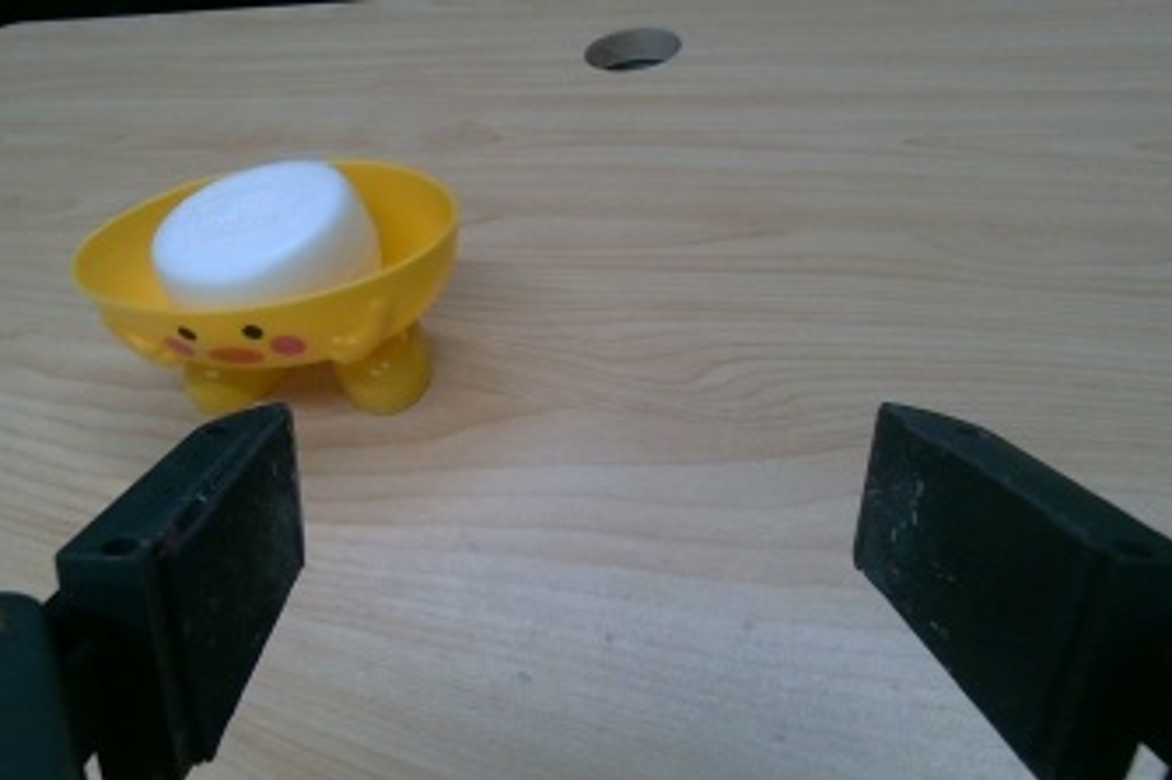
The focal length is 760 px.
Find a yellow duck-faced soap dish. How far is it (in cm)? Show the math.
Location: (306, 288)
Edge pixels: (82, 291), (442, 284)
Size in the image = √((442 − 82)² + (291 − 284)²) = 360 px
Real size ≈ 11.0 cm
Depth = focal length × real size ÷ size in the image = 760 × 11.0 ÷ 360 = 23.2 cm
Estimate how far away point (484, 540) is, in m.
0.211
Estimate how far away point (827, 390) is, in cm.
22.6
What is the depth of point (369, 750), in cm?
17.9
